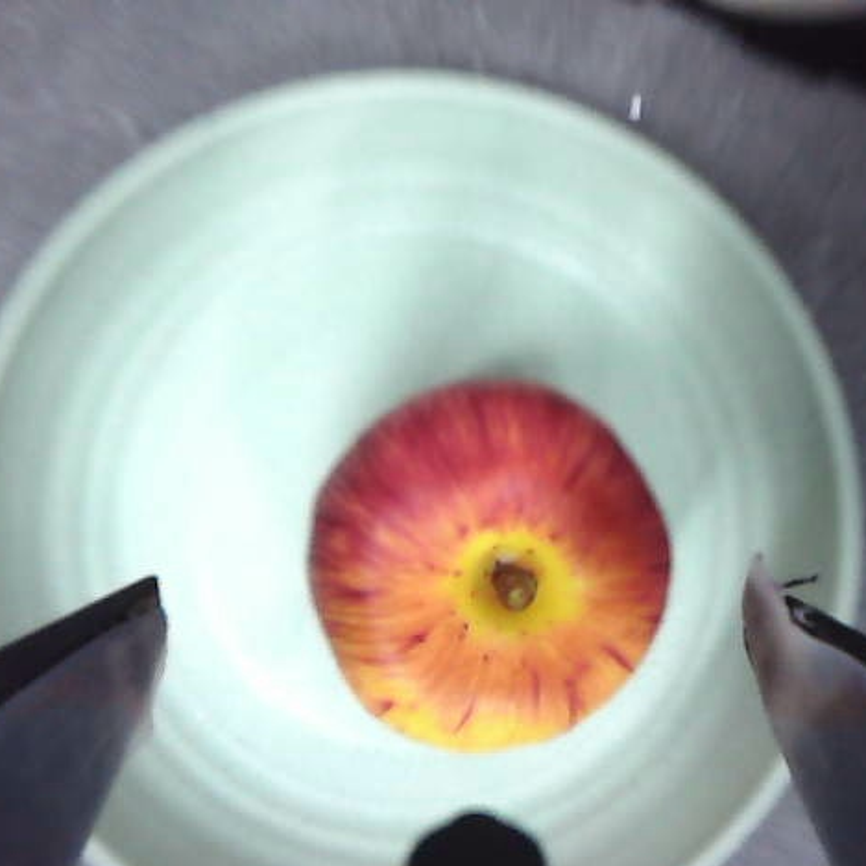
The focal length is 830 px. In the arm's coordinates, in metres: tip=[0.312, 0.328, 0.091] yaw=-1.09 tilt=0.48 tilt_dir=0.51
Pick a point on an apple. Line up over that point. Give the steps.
Apple: pixel (493, 564)
Going straight down, the gripper lands at: (462, 597)
Offset right in the picture ≈ 0.005 m
Offset up in the picture ≈ 0.005 m
Picture right, in the arm's axes = (cos(yaw), sin(yaw)) = (cos(-1.09), sin(-1.09)) = (0.462, -0.887)
Picture up, in the arm's axes = (-sin(yaw), cos(yaw)) = (0.887, 0.462)
Move = offset right × picture right + offset up × picture up = 0.005 × (0.462, -0.887) + 0.005 × (0.887, 0.462) = (0.007, -0.002) m
Goal = tip + move = (0.312, 0.328) + (0.007, -0.002) = (0.319, 0.326) m
Length of the move = √(0.007² + (-0.002)²) = 0.007 m
Lined up before moving (within 0.02 m)? 0.007 < 0.02, so yes
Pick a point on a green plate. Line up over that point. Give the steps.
Green plate: pixel (228, 333)
Going straight down, the gripper lands at: (462, 597)
Offset right in the picture ≈ -0.060 m
Offset up in the picture ≈ 0.060 m
Picture right, in the arm's axes = (cos(yaw), sin(yaw)) = (cos(-1.09), sin(-1.09)) = (0.462, -0.887)
Picture up, in the arm's axes = (-sin(yaw), cos(yaw)) = (0.887, 0.462)
Move = offset right × picture right + offset up × picture up = -0.060 × (0.462, -0.887) + 0.060 × (0.887, 0.462) = (0.025, 0.081) m
Goal = tip + move = (0.312, 0.328) + (0.025, 0.081) = (0.337, 0.409) m
Length of the move = √(0.025² + 0.081²) = 0.085 m
Lined up before moving (within 0.02 m)? 0.085 ≥ 0.02, so no
